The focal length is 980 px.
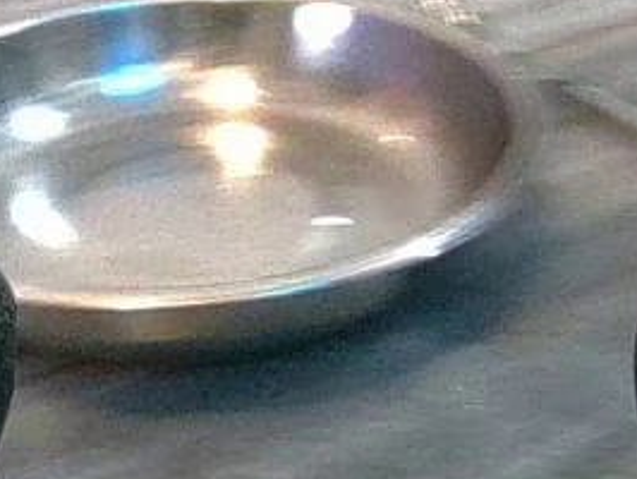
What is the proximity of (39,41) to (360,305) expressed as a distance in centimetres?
13.6

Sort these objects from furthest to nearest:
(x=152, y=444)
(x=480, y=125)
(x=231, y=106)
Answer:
(x=231, y=106) → (x=480, y=125) → (x=152, y=444)

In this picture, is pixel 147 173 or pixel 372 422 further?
pixel 147 173

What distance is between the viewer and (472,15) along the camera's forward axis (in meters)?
0.355

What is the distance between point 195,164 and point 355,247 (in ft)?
0.181

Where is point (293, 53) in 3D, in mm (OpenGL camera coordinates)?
(-7, 52, -270)

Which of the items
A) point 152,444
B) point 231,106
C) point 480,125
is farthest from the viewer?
point 231,106

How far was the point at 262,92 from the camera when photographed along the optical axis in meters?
0.268

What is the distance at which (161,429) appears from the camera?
174 mm

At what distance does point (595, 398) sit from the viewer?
18.2 cm

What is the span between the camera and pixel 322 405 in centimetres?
17.9

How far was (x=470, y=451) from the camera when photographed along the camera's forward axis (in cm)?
17.1

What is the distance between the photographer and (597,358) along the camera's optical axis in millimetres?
191

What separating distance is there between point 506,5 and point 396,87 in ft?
0.427

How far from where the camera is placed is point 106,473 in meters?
0.165

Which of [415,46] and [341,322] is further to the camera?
[415,46]

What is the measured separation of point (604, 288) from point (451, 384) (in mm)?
47

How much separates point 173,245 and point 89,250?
0.019m

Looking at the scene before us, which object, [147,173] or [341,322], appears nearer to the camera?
[341,322]

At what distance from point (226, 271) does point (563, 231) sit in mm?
80

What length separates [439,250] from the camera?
173 millimetres

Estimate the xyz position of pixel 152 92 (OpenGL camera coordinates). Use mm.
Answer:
(-46, 41, -267)

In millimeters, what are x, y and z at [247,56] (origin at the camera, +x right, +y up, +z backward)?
(-20, 51, -272)
